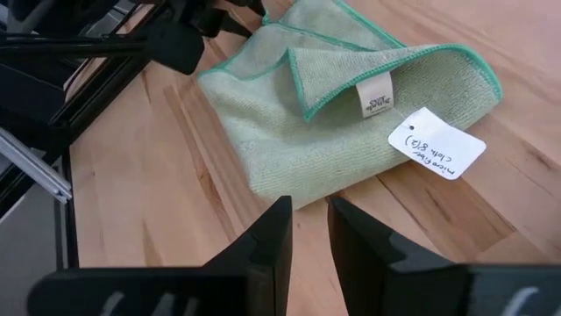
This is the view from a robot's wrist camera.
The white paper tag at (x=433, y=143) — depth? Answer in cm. Roughly 18.2 centimetres.
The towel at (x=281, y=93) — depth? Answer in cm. Roughly 26.1 centimetres.
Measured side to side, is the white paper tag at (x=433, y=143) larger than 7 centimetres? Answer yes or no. No.
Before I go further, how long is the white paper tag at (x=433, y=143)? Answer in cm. Roughly 4.9 centimetres.
